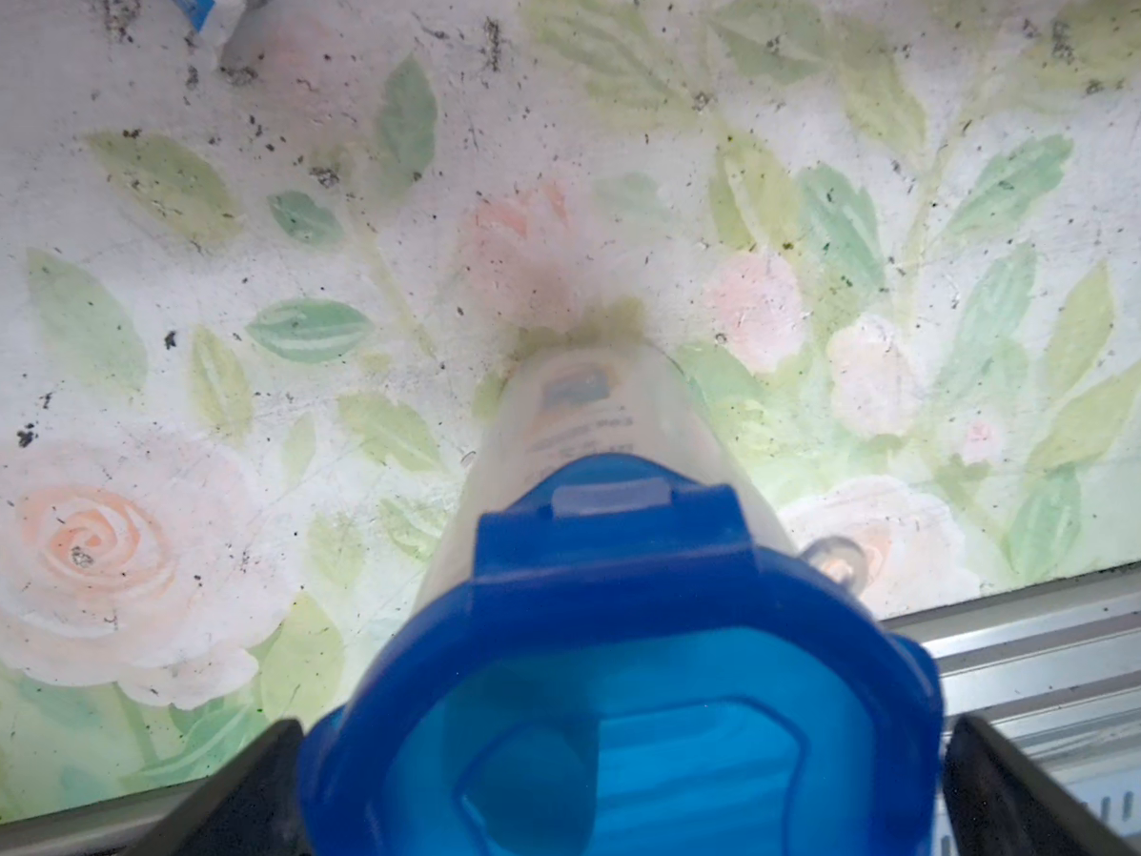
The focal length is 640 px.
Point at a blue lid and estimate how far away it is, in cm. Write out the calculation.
Pixel: (708, 773)
Endpoints: (323, 720), (940, 720)
Size in the image = 940 - 323 = 617 px
True size ≈ 7.9 cm
Distance from the camera = focal length · true size / size in the image = 640 · 7.9 / 617 = 8.2 cm
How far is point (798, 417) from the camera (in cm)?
22.9
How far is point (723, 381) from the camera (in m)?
0.223
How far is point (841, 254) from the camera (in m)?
0.214
